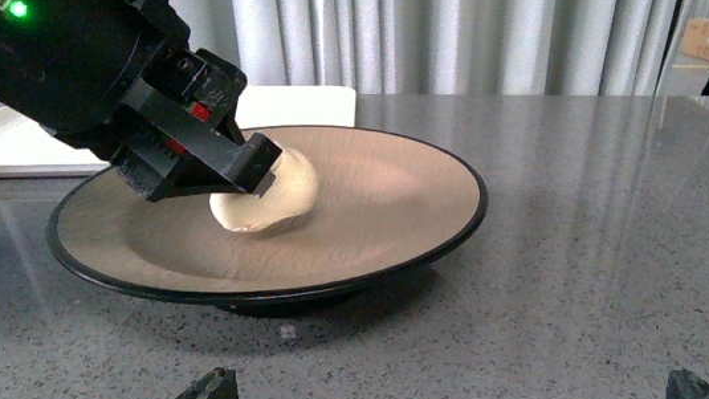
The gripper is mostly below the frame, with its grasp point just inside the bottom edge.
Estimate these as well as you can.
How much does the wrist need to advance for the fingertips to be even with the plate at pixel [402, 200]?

About 21.9 centimetres.

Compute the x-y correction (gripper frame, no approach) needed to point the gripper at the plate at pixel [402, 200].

0.6 centimetres left and 5.6 centimetres down.

